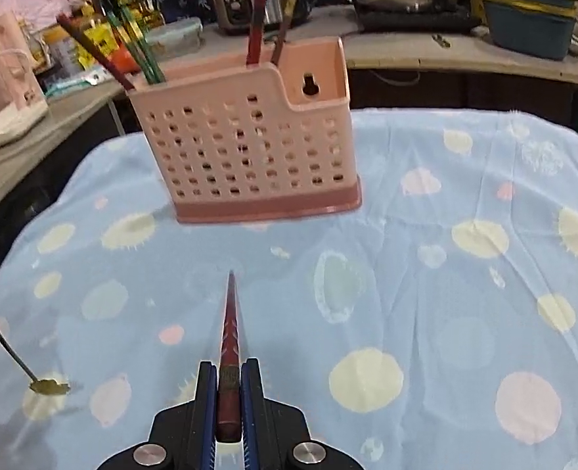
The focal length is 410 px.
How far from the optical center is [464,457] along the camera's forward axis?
0.613 feet

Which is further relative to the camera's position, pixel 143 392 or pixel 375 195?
pixel 375 195

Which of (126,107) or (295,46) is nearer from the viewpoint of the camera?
(295,46)

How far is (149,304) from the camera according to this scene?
0.322 metres

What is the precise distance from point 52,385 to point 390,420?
9.78 inches

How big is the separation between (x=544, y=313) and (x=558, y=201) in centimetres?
13.9

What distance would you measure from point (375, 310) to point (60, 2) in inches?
50.40

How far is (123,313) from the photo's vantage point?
1.040ft

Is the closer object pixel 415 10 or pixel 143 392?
pixel 143 392

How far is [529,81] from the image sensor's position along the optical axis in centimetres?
71.1

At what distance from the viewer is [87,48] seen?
282mm

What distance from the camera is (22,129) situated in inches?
23.37

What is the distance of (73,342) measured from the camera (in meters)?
0.296

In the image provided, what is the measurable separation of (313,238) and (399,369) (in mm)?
147

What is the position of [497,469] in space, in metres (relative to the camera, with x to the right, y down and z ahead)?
(0.121, 0.122, 0.176)

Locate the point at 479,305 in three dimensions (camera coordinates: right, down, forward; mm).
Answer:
(137, 46, 266)

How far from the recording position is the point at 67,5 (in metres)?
0.987

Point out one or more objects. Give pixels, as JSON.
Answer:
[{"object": "dark red chopstick", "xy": [232, 333]}, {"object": "spoon", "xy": [12, 350]}]
